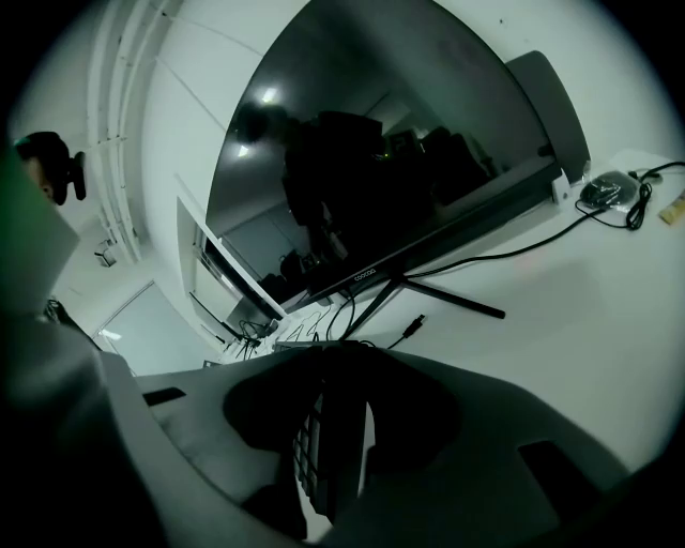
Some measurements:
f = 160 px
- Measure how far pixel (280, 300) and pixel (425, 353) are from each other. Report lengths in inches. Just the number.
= 14.7
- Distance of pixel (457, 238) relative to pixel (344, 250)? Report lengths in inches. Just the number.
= 8.7
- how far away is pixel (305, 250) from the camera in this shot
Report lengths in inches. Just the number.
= 11.4
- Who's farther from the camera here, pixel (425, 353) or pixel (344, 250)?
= pixel (344, 250)
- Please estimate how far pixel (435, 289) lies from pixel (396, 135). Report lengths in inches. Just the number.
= 9.0
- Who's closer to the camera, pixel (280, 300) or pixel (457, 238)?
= pixel (457, 238)
